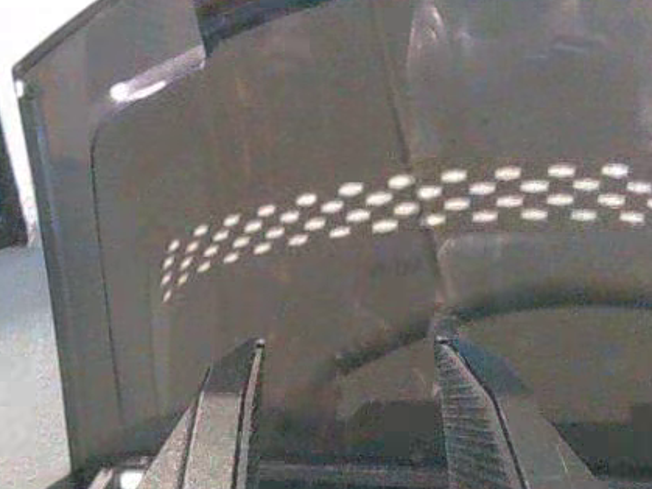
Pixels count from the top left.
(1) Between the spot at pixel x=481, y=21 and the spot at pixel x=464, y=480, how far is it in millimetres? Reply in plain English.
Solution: I'd say 259 mm.
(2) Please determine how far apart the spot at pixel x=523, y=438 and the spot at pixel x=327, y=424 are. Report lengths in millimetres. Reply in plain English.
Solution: 290 mm or so.
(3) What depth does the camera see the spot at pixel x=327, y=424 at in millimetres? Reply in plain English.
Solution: The camera is 360 mm from the spot at pixel x=327, y=424.
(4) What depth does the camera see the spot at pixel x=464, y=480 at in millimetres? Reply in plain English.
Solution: 94 mm.
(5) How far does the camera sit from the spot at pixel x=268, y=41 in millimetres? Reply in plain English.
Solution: The camera is 346 mm from the spot at pixel x=268, y=41.
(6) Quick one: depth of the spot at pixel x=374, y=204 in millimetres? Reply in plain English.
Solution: I'd estimate 339 mm.
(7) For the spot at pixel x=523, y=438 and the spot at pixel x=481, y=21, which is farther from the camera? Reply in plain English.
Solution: The spot at pixel x=481, y=21 is the farther one.
